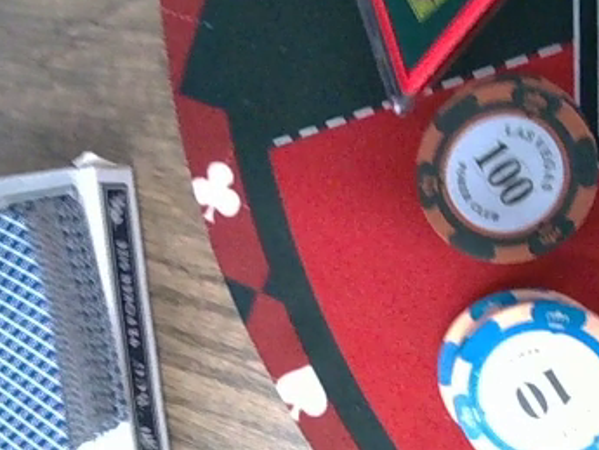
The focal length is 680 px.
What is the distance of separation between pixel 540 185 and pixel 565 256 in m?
0.020

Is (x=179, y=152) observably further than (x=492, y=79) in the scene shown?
Yes

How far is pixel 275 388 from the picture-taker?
0.614ft

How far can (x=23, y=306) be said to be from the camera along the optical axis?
0.541 feet

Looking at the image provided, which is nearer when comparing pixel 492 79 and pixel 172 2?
pixel 492 79

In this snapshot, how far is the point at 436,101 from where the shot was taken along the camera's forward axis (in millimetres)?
165

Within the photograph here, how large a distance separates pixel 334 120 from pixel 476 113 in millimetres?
38

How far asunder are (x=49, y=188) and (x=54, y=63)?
0.044 meters

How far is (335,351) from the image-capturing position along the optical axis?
17.8cm

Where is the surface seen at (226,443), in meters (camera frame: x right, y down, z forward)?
(-0.021, 0.064, 0.194)

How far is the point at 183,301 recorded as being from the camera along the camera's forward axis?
0.647ft

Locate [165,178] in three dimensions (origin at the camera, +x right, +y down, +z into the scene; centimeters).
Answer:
(-3.8, -1.3, 19.7)

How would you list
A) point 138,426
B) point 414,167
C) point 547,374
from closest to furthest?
point 547,374
point 414,167
point 138,426

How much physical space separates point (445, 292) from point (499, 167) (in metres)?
0.034

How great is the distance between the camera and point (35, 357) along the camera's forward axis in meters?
0.164

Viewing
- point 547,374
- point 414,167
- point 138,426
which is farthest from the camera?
point 138,426

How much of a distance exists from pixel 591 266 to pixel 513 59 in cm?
5.1

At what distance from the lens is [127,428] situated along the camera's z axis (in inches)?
7.25

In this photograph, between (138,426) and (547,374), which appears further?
(138,426)

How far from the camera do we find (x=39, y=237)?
0.167 meters

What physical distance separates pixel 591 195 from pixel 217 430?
0.120 metres

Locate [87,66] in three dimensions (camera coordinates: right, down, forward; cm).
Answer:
(-6.2, -4.6, 20.5)

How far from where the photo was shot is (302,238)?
0.590 ft
